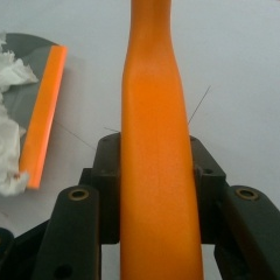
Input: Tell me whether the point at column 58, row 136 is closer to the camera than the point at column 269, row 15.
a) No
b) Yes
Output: b) Yes
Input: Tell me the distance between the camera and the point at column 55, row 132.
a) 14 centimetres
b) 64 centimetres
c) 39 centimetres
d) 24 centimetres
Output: d) 24 centimetres
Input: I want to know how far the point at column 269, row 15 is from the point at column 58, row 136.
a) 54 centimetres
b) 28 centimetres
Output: b) 28 centimetres
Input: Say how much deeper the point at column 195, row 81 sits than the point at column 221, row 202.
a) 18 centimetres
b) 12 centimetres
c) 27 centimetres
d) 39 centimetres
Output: a) 18 centimetres
